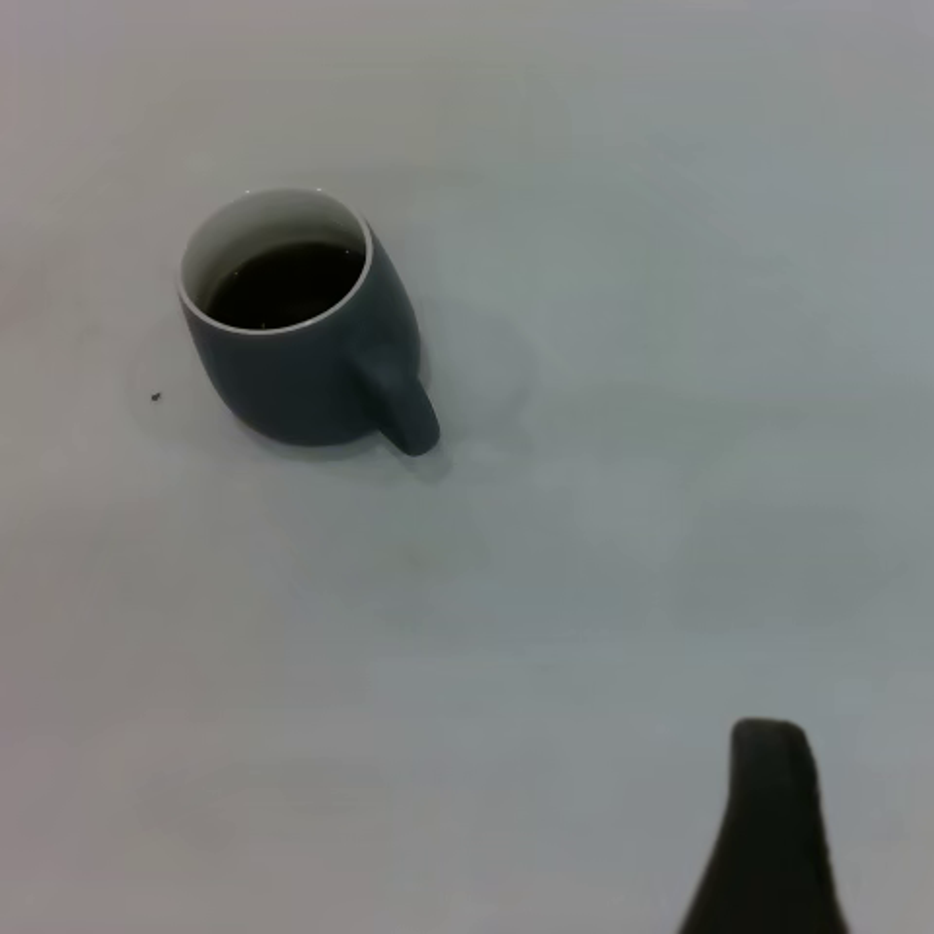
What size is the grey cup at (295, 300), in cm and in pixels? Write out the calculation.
True size ≈ 11.4 cm
Endpoints: (273, 191), (326, 444)
Size in pixels = √((326 - 273)² + (444 - 191)²) = 258 px
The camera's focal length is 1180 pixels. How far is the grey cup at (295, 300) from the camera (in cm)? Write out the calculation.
Distance = focal length × true size / size in pixels = 1180 × 11.4 / 258 = 52.1 cm
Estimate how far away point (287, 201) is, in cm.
52.3
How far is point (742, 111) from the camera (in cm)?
65.7
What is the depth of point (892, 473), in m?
0.544
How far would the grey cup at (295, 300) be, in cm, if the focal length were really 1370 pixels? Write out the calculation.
Distance = focal length × true size / size in pixels = 1370 × 11.4 / 258 = 60.5 cm
